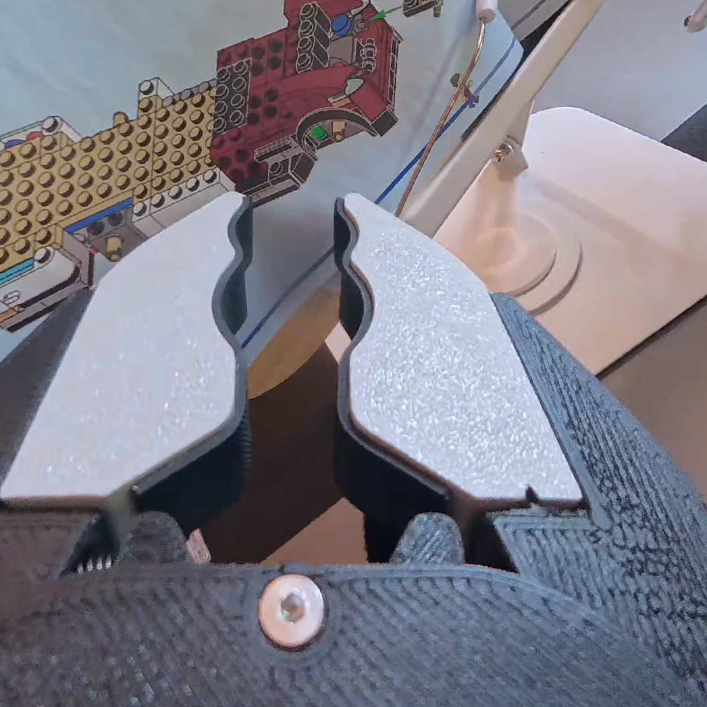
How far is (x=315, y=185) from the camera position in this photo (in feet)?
0.448

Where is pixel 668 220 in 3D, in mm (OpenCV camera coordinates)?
(161, -74, 294)

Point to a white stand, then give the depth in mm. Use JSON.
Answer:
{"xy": [629, 221], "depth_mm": 303}

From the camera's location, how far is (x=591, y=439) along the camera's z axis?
0.255 ft

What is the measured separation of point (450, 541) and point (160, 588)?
0.100 ft

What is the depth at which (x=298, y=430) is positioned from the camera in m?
0.335

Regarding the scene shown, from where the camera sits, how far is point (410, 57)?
141 millimetres

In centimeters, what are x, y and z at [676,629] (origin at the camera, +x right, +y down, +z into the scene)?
(3.0, 2.5, 6.3)

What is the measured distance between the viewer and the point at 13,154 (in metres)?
0.110

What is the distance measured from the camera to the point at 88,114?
0.361 ft

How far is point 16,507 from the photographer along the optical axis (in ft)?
0.208

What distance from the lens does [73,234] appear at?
11.6 centimetres
